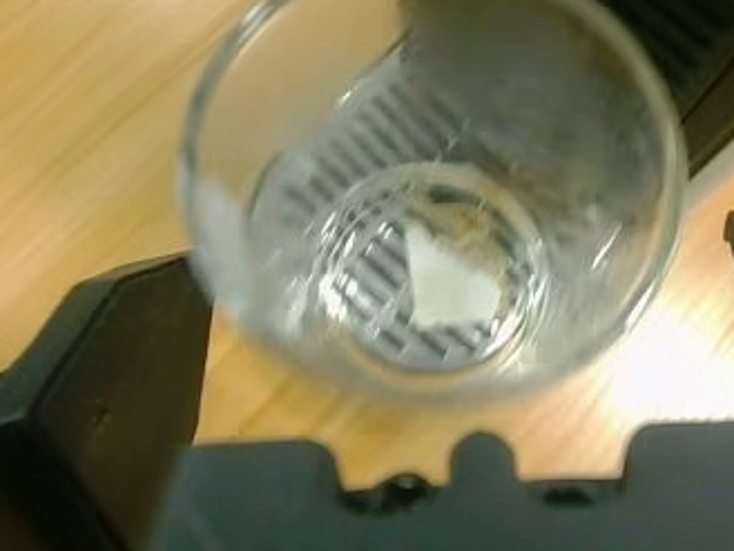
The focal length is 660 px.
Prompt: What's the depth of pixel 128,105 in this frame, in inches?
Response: 8.6 inches

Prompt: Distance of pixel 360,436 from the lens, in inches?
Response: 7.5 inches

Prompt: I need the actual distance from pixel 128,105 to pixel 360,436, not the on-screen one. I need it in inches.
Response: 4.9 inches

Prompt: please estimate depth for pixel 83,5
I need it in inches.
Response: 9.0 inches

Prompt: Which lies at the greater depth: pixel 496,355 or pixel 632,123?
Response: Pixel 496,355

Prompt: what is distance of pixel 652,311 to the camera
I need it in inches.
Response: 7.7 inches

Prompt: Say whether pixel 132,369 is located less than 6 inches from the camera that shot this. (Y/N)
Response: Y

